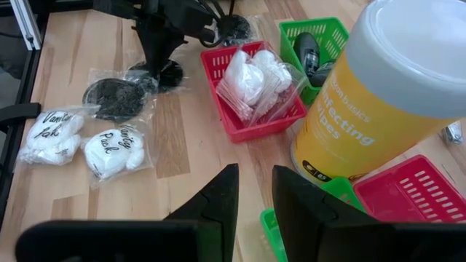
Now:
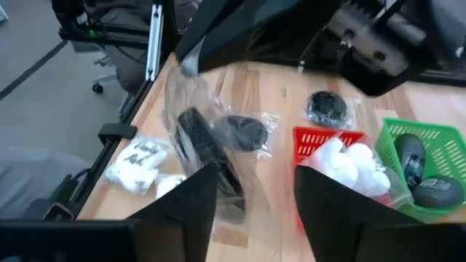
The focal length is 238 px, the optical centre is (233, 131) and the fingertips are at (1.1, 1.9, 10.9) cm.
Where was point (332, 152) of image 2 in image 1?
[239, 64]
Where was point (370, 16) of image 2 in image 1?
out of view
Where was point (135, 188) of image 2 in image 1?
[59, 158]
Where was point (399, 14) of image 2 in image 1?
out of view
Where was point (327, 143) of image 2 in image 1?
[233, 58]
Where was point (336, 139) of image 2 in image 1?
[239, 52]
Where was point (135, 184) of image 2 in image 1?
[57, 155]
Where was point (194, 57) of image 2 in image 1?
out of view
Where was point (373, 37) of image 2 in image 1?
out of view
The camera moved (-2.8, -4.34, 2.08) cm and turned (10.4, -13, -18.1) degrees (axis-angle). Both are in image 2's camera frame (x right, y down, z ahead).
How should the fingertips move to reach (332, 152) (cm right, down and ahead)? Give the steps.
Same point in image 1: (239, 64)
Lens distortion: small
With the camera's turn undone = (239, 64) rotated by (-10.4, 13, 18.1) degrees = (307, 120)
Disparity in y = 120 - 152 = -32 px
Pixels from centre = 120 - 131 = -11 px
Depth = (focal length * move down - pixels from centre * move ahead) / disparity = (238 * (-4.34) - (-11) * 2.08) / (-32) = (-1032.92 - (-22.88)) / (-32) = -1010.04 / (-32) = 31.6 cm
Right of the camera: about 13.3 cm
Down from the camera: about 2.8 cm
Offset = (right, down, depth) - fingertips = (13.3, 2.8, 31.6) - (1.1, 1.9, 10.9) = (12.2, 0.9, 20.7) cm
Between the fingers? no
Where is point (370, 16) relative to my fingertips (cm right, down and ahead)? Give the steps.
Same point in image 1: out of view, so can't triangulate
Depth: about 12.3 cm
Right of the camera: about 7.2 cm
Down from the camera: about -6.1 cm
Offset = (right, down, depth) - fingertips = (7.2, -6.1, 12.3) - (1.1, 1.9, 10.9) = (6.1, -8.0, 1.4) cm
Between the fingers? no
